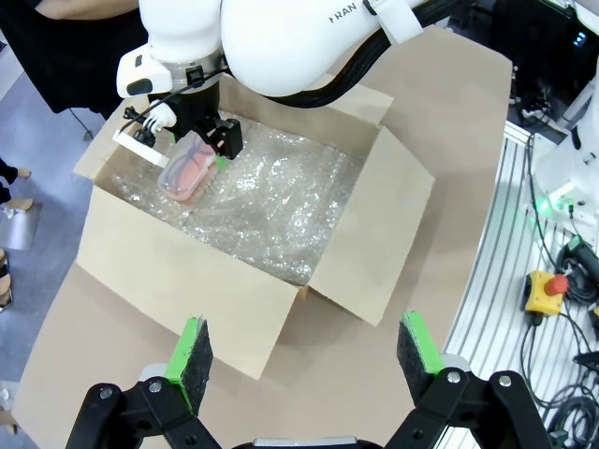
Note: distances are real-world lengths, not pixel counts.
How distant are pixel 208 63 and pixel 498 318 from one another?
0.669 m

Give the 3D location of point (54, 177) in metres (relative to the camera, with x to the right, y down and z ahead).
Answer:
(-1.374, -0.295, 1.549)

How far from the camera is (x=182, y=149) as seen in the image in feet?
1.770

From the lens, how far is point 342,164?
53.0 centimetres

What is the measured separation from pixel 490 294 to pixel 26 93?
3041 millimetres

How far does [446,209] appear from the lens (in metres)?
0.514

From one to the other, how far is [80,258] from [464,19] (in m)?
2.767

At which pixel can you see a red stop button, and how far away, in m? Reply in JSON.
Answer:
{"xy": [551, 283], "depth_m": 0.519}

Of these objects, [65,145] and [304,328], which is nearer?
[304,328]

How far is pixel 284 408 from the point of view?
0.422 metres

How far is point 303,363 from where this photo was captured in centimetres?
44.4

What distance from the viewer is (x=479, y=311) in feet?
1.967

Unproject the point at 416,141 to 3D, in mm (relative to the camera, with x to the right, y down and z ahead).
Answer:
(205, -154, 559)

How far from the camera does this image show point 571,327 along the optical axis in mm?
564

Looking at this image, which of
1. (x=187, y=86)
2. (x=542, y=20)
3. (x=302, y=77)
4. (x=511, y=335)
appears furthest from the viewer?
(x=542, y=20)

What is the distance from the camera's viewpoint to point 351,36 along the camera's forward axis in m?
0.242

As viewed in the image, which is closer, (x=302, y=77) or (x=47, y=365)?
(x=302, y=77)

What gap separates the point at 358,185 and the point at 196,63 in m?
0.240
